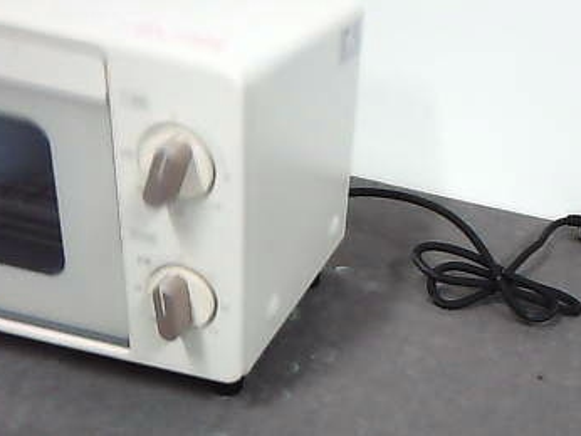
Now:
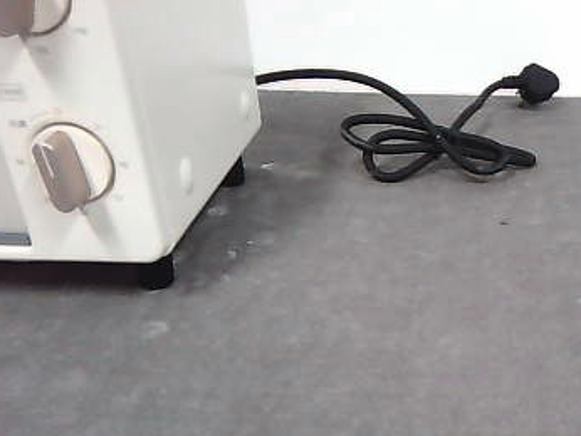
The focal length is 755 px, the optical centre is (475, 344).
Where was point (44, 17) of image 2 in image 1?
[187, 190]
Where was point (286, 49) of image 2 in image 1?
[378, 145]
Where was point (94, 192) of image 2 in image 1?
[195, 323]
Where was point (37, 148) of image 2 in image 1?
[158, 291]
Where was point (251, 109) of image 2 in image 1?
[338, 229]
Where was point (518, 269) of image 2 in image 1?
[544, 434]
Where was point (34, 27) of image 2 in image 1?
[178, 196]
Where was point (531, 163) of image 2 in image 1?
[577, 312]
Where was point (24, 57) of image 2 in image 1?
[163, 216]
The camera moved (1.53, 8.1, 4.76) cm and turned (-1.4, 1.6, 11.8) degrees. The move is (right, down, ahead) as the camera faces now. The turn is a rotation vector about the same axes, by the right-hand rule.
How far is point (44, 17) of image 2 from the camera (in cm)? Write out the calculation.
Match in image 1: (187, 190)
Lens distortion: small
Without the rotation = (187, 190) rotated by (1.4, -1.6, -11.8) degrees = (134, 234)
Parallax in y = 234 − 17 = 217 px
Pixels from centre = 234 − 344 = -110 px
Depth = (focal length × move down − pixels from centre × move ahead) ÷ parallax = (755 × 8.1 − (-110) × 4.76) ÷ 217 = (6115.5 − (-523.6)) ÷ 217 = 6639.1 ÷ 217 = 30.6 cm
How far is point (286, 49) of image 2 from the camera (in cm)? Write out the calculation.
Match in image 1: (378, 145)
Lens distortion: small
Without the rotation = (378, 145) rotated by (1.4, -1.6, -11.8) degrees = (315, 151)
Parallax in y = 151 − 49 = 102 px
Pixels from centre = 151 − 344 = -193 px
Depth = (focal length × move down − pixels from centre × move ahead) ÷ parallax = (755 × 8.1 − (-193) × 4.76) ÷ 102 = (6115.5 − (-918.68)) ÷ 102 = 7034.18 ÷ 102 = 69.0 cm
